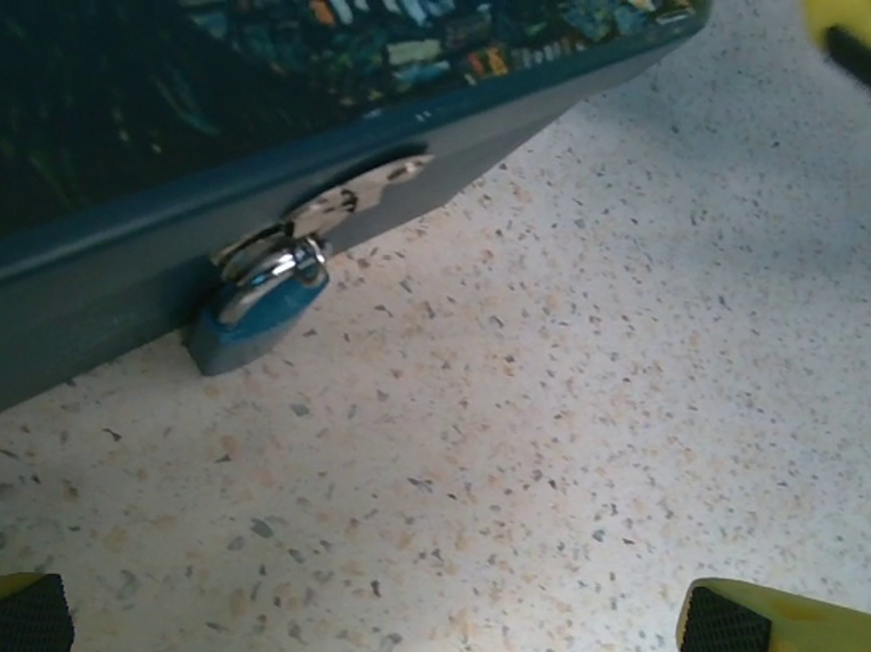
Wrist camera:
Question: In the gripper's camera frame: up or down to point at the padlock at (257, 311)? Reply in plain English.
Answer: Seen from the hand camera, aiming at the padlock at (257, 311) calls for a shift up.

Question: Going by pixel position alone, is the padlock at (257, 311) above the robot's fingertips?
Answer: Yes.

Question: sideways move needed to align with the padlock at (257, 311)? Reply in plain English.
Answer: The side-to-side move that centers the gripper on the padlock at (257, 311) is 1.9 centimetres left.

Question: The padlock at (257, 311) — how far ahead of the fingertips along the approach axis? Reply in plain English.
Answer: The fingertips would draw even with the padlock at (257, 311) after a forward move of 2.9 centimetres.

